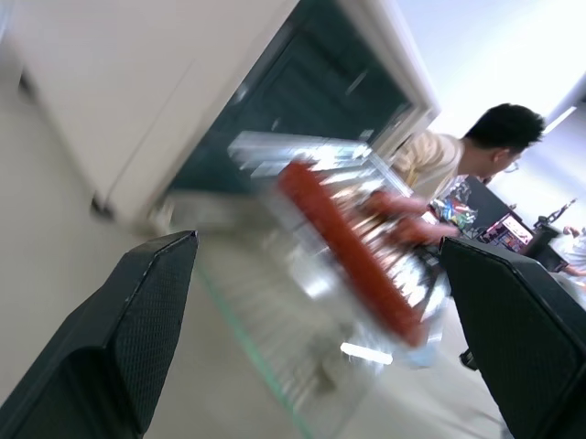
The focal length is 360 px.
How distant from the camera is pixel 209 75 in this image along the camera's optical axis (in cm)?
16.7

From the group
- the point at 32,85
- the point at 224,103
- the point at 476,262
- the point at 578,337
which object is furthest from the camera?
the point at 32,85

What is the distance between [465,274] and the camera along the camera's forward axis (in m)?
0.089

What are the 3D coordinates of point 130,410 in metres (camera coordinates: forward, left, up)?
(0.064, 0.029, -0.034)

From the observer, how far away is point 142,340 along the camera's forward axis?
0.223ft

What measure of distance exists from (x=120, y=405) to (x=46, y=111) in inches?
9.81

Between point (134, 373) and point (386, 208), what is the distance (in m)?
0.186

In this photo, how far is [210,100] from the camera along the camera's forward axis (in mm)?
168

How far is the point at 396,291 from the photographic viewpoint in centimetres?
16.3

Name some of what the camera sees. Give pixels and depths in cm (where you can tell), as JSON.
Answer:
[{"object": "tray", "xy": [348, 275]}, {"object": "person", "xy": [467, 155], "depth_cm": 120.8}]

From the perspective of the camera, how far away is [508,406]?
0.070 meters

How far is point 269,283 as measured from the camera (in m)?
0.299

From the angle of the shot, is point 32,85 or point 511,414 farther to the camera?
point 32,85

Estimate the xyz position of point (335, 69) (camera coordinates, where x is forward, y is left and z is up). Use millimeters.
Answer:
(393, -47, 166)

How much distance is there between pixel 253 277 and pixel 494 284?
22.7cm

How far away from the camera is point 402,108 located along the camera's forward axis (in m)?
0.391

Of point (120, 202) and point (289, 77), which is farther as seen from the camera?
point (289, 77)
